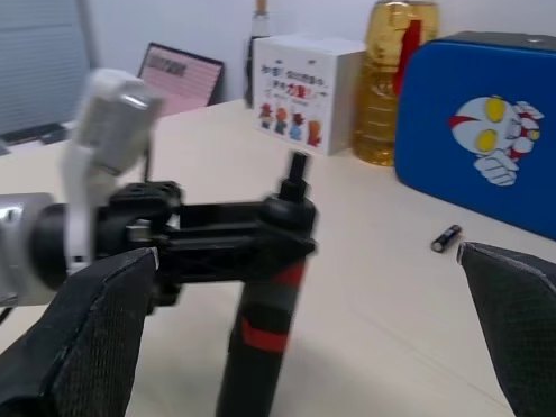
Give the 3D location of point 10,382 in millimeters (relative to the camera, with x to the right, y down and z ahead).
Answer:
(-35, 23, 55)

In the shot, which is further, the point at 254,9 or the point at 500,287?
the point at 254,9

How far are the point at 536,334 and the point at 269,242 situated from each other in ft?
0.496

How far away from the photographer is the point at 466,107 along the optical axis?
503 mm

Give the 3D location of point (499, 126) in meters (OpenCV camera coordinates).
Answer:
(0.242, -0.090, 0.486)

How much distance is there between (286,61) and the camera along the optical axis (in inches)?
26.92

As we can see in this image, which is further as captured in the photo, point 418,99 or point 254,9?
point 254,9

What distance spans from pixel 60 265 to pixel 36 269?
0.014 meters

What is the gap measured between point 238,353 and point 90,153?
13.6 cm

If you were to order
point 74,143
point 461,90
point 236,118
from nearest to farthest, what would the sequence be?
point 74,143 < point 461,90 < point 236,118

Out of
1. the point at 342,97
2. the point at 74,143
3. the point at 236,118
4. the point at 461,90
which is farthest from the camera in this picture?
the point at 236,118

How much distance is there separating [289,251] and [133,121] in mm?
99

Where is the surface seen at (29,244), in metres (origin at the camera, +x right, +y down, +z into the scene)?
(-0.129, 0.019, 0.222)

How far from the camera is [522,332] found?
79mm

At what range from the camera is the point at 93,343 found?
67 millimetres

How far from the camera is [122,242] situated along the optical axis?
0.710ft

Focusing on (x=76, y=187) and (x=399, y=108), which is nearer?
(x=76, y=187)

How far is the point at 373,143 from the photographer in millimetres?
640

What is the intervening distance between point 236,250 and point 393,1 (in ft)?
1.652

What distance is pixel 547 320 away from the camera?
0.237 feet

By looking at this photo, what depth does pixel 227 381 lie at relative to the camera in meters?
0.258

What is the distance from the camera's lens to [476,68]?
0.486 m

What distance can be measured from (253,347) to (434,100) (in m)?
0.401
